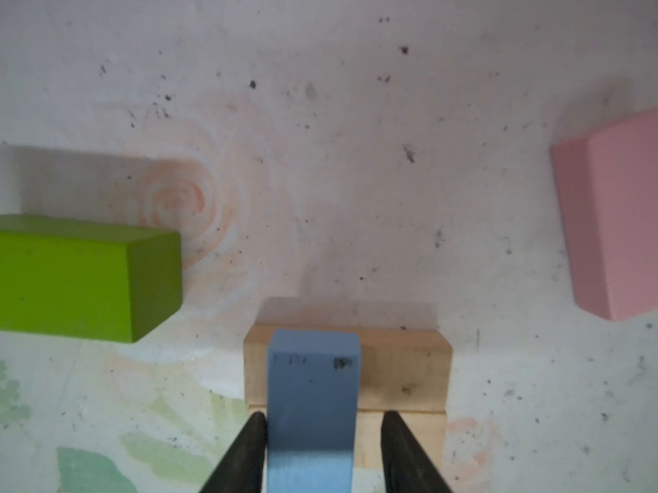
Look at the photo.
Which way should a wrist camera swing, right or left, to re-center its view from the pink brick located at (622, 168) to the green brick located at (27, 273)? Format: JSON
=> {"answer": "left"}
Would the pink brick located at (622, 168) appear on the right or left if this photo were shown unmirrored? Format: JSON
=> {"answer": "right"}
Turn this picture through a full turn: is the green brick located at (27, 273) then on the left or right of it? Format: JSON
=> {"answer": "left"}
